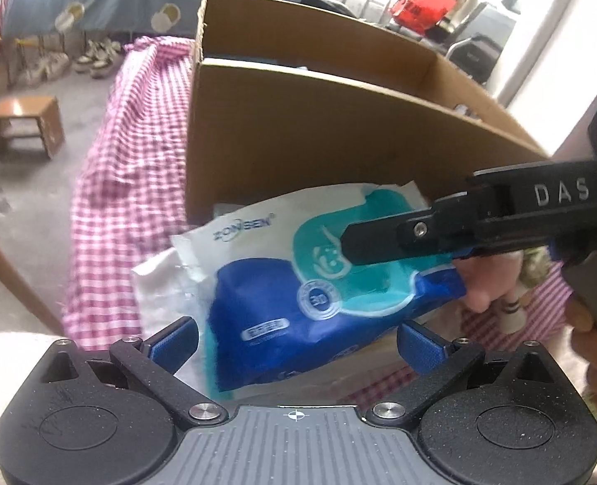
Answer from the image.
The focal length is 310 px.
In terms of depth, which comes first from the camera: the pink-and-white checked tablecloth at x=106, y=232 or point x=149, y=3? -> pink-and-white checked tablecloth at x=106, y=232
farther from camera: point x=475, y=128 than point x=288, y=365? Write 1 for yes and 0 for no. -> 1
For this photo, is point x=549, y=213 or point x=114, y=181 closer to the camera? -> point x=549, y=213
